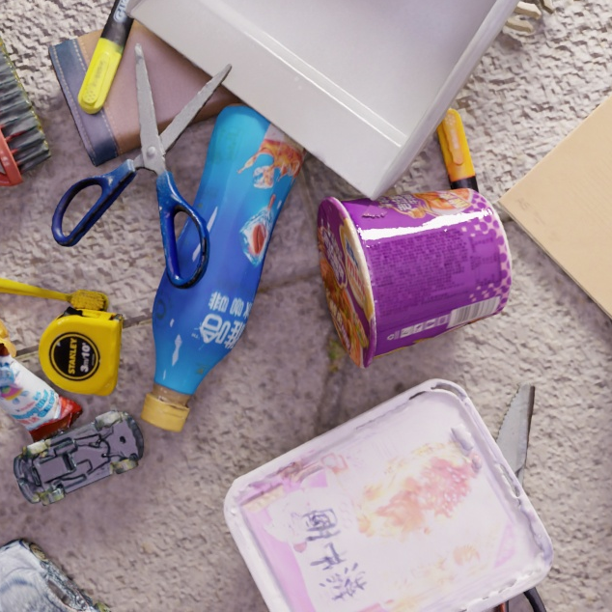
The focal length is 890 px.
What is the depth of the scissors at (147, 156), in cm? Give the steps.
Opposite edges: (138, 45), (65, 246)
Real span across the view ≈ 14.0 cm
Span in the image = √((138 − 65)² + (246 − 45)²) = 214 px
Distance = focal length × real span ÷ span in the image = 890 × 14.0 ÷ 214 = 58.2 cm
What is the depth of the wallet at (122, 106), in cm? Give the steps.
Opposite edges: (89, 159), (234, 96)
Real span across the view ≈ 11.1 cm
Span in the image = √((234 − 89)² + (159 − 96)²) = 158 px
Distance = focal length × real span ÷ span in the image = 890 × 11.1 ÷ 158 = 62.5 cm
